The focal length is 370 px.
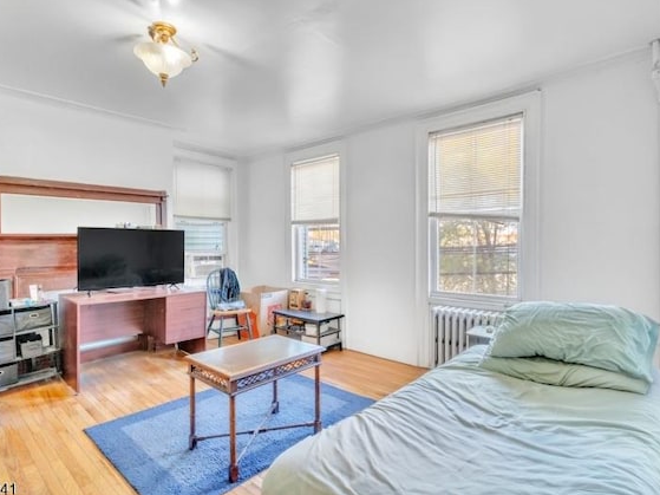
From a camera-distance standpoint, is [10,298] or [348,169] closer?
[10,298]

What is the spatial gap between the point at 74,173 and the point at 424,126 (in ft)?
11.4

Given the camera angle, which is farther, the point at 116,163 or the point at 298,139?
the point at 298,139

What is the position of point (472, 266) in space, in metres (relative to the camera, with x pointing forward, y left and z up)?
(3.40, -1.33, -0.18)

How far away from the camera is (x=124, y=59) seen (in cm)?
259

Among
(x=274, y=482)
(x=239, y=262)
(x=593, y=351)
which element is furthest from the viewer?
(x=239, y=262)

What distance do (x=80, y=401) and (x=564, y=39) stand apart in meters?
4.38

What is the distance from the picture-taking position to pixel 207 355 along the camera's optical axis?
7.37ft

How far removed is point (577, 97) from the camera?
275 centimetres

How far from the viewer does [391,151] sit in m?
3.89

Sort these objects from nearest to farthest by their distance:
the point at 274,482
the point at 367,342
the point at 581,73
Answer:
the point at 274,482 < the point at 581,73 < the point at 367,342

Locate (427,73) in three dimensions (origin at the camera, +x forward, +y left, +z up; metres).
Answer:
(2.78, -0.75, 1.32)

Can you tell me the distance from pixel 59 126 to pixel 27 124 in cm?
24

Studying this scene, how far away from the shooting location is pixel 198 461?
7.02ft

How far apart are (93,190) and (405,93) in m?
3.19

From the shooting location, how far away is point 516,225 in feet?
10.3

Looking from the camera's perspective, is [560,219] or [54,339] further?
[54,339]

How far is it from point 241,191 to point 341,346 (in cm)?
272

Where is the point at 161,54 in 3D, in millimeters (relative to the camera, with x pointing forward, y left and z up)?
(2112, 974, 1110)

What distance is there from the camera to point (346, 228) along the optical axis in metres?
4.28

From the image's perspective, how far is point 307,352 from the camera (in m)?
2.32

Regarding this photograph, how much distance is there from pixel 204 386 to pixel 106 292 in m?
1.39

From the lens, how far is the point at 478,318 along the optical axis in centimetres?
323
